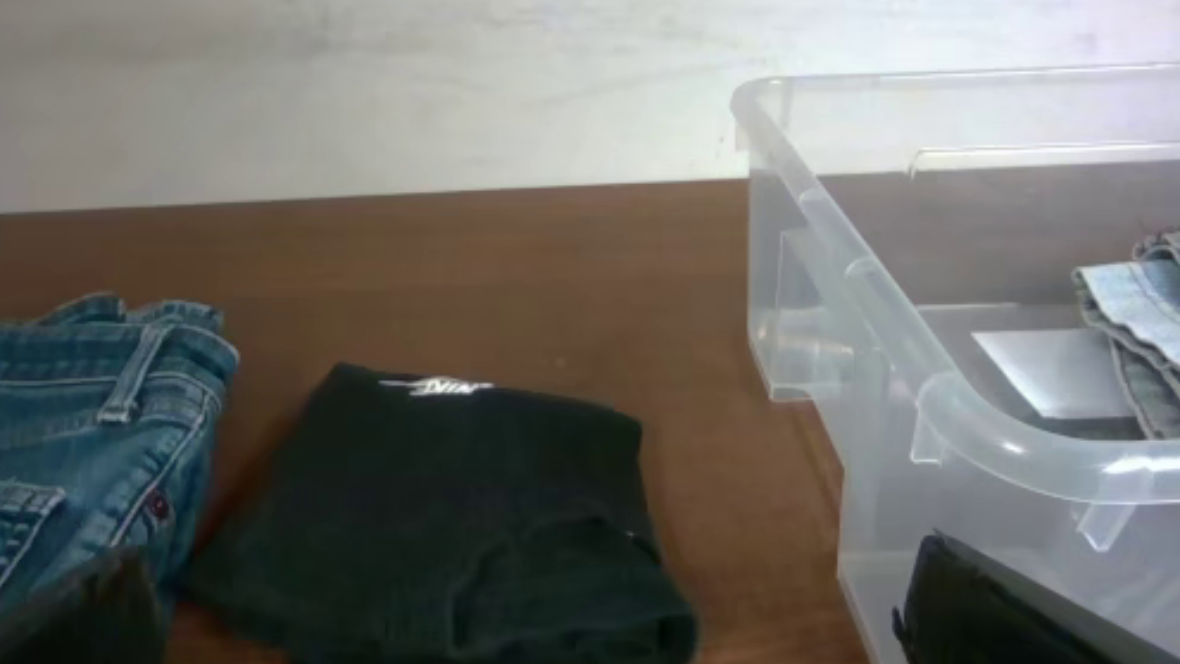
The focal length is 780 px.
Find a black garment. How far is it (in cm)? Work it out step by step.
Position in the image: (438, 555)
Endpoints: (200, 552), (655, 548)
Size in the image = √((655 − 200)² + (552 − 548)²) = 455 px
Physical size ≈ 16.7 cm
Depth = focal length × physical size / size in the image = 780 × 16.7 / 455 = 28.6 cm
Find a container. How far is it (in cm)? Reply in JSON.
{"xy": [1009, 172], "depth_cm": 40.1}
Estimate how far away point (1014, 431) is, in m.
0.179
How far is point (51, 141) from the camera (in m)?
0.618
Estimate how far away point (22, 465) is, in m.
0.314
